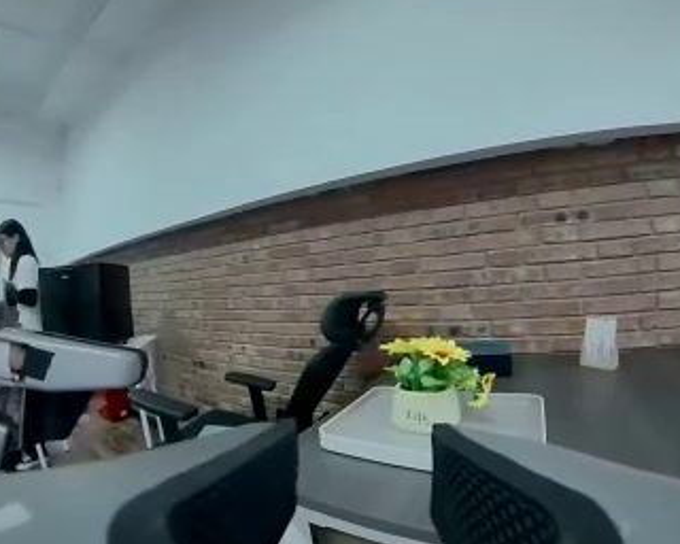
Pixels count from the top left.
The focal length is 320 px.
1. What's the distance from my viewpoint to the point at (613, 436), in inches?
Around 15.4 in
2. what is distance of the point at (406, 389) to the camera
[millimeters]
Around 557 mm
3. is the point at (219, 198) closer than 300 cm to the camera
Yes
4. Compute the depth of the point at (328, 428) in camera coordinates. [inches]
Around 22.8 in
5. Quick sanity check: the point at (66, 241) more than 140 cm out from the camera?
Yes
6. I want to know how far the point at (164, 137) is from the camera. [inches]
Around 70.0 in
